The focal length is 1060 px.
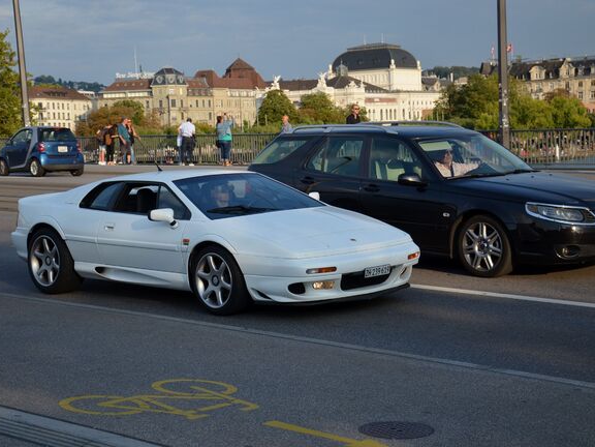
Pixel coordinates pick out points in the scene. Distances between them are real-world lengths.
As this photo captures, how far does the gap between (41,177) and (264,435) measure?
98.4ft

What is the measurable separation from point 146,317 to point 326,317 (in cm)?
158

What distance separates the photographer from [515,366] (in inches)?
269

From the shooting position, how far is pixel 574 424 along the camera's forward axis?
5.47m

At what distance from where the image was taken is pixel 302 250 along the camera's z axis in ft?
28.1

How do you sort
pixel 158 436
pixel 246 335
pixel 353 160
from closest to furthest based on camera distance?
1. pixel 158 436
2. pixel 246 335
3. pixel 353 160

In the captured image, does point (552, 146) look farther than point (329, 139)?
Yes

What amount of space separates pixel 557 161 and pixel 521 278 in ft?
60.8

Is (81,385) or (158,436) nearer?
(158,436)

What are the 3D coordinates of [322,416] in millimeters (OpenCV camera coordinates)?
(138, 1051, 5779)

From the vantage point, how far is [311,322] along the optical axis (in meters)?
8.73

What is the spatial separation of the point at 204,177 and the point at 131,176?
86 cm

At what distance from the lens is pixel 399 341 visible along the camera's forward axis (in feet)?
25.5

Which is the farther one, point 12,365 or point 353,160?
point 353,160

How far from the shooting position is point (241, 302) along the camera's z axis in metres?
8.86

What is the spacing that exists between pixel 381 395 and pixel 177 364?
1651 mm

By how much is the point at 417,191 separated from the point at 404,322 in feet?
10.2

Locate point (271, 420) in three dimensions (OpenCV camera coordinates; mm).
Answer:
(-143, 1066, 5733)

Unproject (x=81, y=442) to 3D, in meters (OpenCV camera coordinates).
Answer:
(-1.11, 1.12, 5.40)

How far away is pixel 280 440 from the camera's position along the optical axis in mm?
5363

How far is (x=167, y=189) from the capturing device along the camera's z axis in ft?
32.2

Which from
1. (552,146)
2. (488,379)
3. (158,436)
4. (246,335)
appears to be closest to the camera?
(158,436)

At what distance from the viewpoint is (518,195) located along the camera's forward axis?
1062 centimetres
